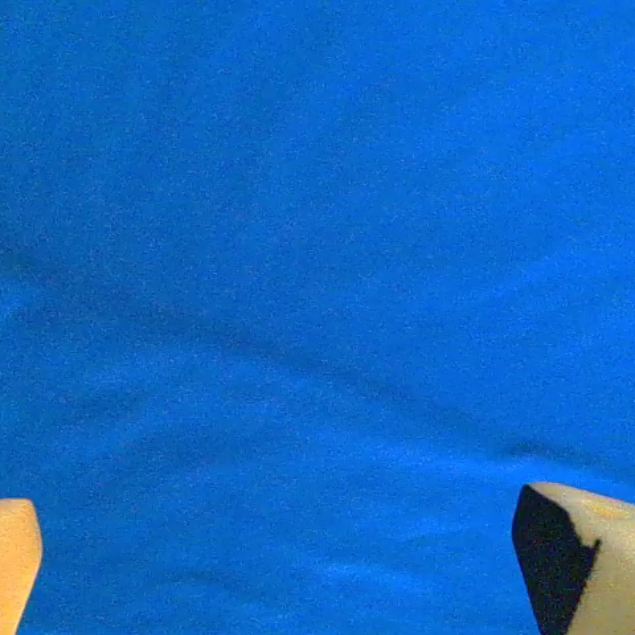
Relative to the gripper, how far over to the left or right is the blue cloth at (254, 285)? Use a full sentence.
The left/right displacement of the blue cloth at (254, 285) relative to the tool tip is 8 mm to the left.
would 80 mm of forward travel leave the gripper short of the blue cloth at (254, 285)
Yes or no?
Yes
